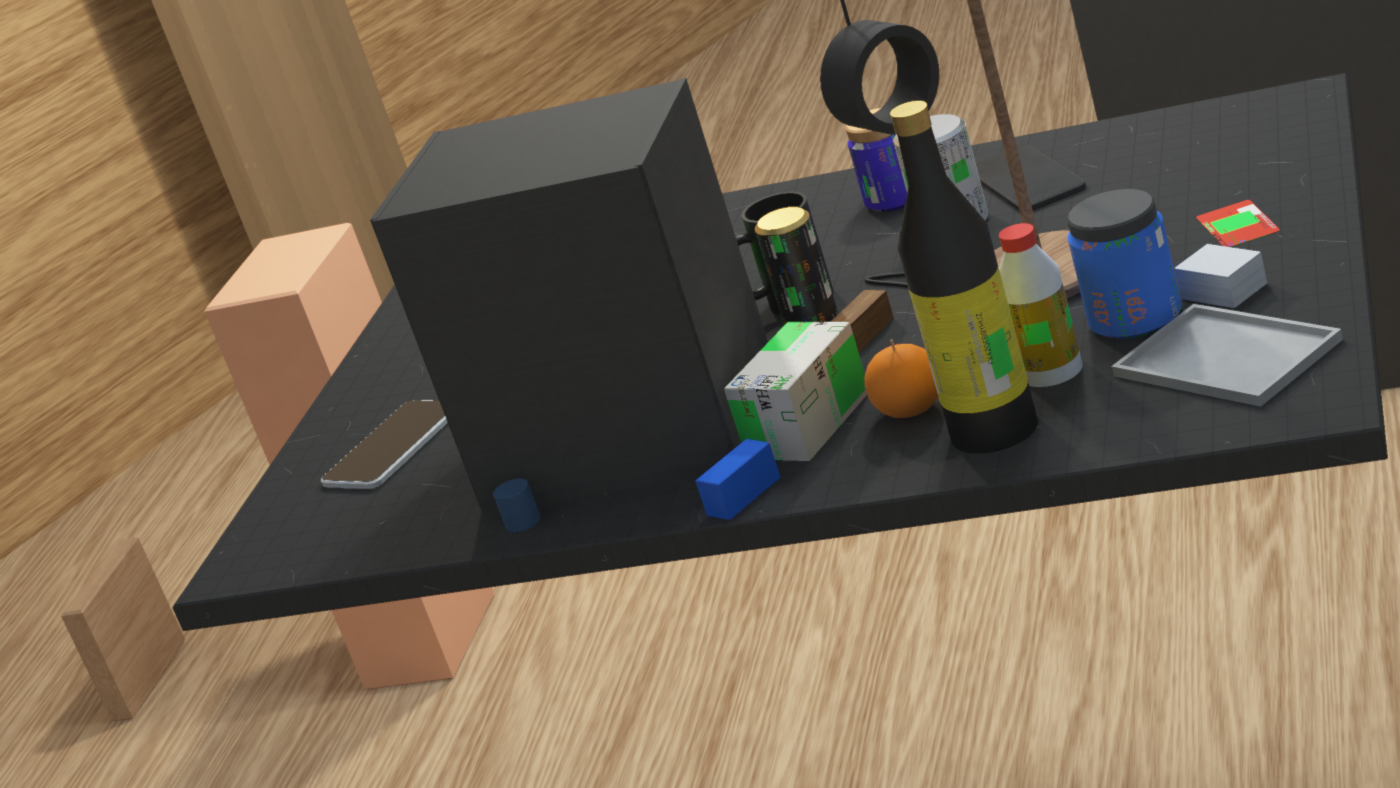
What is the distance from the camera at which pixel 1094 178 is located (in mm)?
2410

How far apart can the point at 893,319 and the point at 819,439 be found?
0.774ft

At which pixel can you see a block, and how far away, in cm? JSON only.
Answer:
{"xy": [867, 316], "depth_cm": 221.8}

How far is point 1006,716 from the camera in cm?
303.4

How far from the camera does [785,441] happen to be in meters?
2.050

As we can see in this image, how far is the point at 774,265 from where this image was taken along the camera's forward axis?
7.212 feet

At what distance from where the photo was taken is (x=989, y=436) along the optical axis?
1.963m

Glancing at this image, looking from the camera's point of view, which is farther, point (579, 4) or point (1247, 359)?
point (579, 4)

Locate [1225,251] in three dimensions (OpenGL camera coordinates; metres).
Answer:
(0.471, 0.128, -2.103)

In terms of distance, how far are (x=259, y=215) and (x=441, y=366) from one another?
2474 mm

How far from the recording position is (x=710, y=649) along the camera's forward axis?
3.384 metres

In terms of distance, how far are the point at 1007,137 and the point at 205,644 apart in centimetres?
210.0

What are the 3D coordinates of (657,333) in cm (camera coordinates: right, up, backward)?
(-3.7, 5.2, -201.7)

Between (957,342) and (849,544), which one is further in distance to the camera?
(849,544)

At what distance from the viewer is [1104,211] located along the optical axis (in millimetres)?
2057

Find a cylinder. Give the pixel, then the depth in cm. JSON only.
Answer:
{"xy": [516, 505], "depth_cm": 207.7}

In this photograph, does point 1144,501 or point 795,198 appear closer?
point 795,198

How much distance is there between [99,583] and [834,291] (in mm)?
1748

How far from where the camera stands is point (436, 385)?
6.840ft
